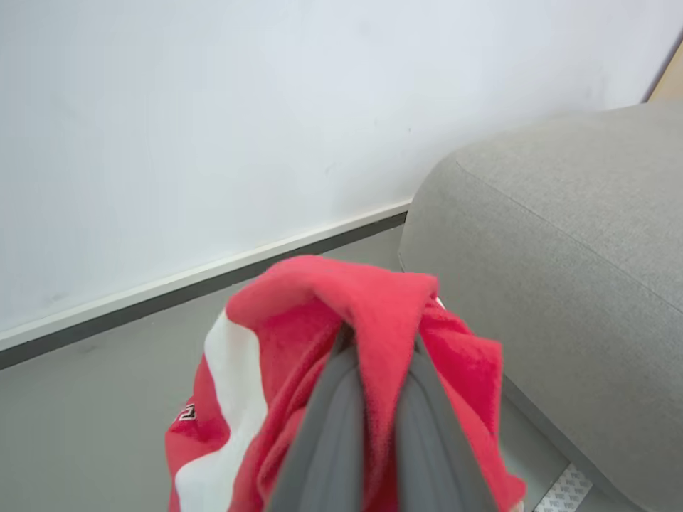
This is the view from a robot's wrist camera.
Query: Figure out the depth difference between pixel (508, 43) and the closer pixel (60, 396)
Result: About 185 millimetres
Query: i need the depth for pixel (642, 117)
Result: About 560 millimetres
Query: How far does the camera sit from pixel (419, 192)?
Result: About 573 millimetres
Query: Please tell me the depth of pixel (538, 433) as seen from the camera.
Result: About 528 millimetres
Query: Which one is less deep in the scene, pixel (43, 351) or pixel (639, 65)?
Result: Pixel (43, 351)
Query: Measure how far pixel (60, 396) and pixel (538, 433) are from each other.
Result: About 769 millimetres
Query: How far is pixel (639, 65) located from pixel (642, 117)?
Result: About 741 millimetres
